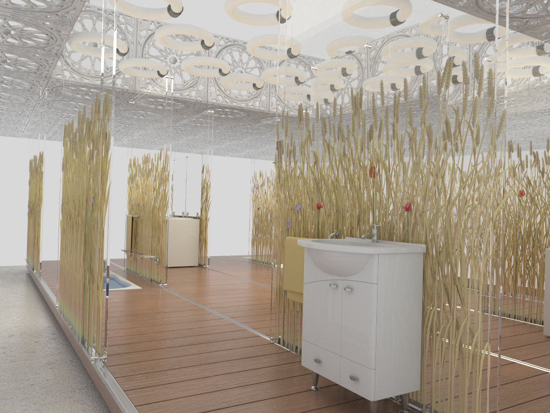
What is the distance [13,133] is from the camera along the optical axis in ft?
40.3

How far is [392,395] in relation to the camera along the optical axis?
223 cm

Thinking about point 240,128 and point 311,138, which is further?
point 240,128

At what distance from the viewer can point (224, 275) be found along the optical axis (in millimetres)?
7052

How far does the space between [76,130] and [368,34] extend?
237 centimetres

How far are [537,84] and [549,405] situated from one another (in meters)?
3.06

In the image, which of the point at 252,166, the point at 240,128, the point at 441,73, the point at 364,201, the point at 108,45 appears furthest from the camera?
the point at 240,128

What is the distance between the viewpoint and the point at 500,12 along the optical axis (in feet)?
6.84

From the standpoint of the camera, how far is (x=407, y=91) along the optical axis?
2.44 m

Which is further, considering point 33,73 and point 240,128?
point 240,128

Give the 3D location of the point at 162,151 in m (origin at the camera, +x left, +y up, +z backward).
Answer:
(1.39, 0.68, -5.88)

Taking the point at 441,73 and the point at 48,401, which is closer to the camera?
the point at 441,73

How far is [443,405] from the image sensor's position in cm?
220

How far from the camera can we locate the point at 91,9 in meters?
3.32

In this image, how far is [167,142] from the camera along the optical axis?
19.5 ft

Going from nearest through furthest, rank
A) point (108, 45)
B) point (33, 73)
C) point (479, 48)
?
1. point (479, 48)
2. point (108, 45)
3. point (33, 73)

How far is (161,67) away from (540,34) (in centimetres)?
488

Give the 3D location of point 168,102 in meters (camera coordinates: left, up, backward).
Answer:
(1.33, 1.29, -5.96)

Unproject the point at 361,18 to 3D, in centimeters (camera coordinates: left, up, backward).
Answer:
(-50, 109, -276)

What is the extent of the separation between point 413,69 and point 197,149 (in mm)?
6188

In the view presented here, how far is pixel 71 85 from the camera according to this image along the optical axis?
13.3ft

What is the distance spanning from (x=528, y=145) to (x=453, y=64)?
275 centimetres

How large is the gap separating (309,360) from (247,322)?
165cm
